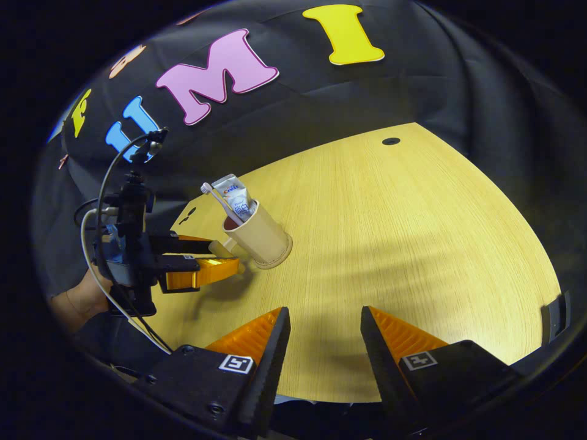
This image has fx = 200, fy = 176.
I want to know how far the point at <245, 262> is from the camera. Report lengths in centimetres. 36.5
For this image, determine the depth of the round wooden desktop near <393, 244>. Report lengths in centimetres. 23.9
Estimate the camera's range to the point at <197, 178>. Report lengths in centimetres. 76.8
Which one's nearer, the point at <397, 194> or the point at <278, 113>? point at <397, 194>
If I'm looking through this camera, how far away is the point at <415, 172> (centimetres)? 31.7
